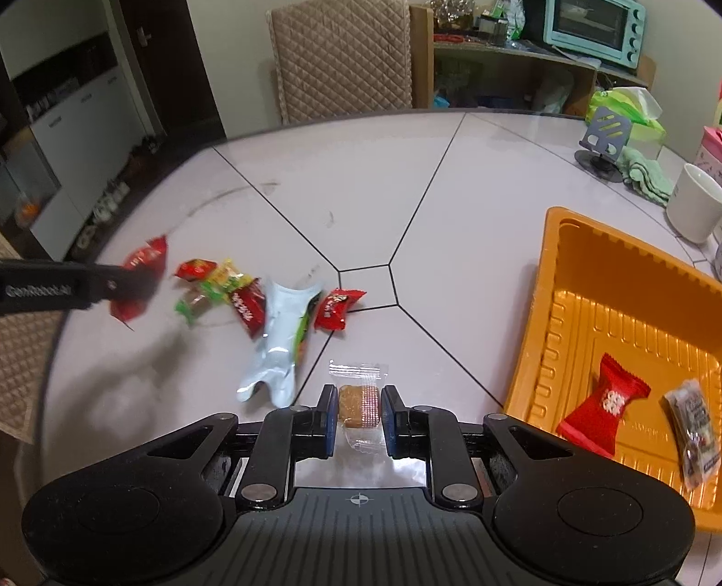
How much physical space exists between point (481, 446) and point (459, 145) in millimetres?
454

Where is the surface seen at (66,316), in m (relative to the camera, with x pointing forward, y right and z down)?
(0.315, -0.373, 0.023)

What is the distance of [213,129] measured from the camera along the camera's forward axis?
2.338 meters

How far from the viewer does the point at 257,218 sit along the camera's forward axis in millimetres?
371

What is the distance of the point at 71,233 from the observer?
1.582 metres

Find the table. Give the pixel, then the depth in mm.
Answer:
[451,187], 378 mm

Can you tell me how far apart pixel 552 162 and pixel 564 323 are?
288mm

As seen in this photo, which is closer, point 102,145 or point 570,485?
point 570,485

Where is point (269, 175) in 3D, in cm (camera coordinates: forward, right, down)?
(42.9, -12.2, -15.8)

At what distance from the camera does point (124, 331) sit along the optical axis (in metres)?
0.289

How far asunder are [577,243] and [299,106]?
1.028 metres

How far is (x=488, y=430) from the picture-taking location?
8.0 cm

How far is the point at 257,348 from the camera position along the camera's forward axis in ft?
0.791

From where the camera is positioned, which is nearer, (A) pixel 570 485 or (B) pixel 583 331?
(A) pixel 570 485

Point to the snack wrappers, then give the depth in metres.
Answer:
(250, 301), 0.276 metres

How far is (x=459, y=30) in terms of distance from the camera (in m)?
0.839

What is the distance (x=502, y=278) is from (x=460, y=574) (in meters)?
0.284

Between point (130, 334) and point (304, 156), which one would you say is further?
point (304, 156)

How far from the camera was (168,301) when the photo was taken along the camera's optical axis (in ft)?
1.010

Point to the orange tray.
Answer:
(602, 325)
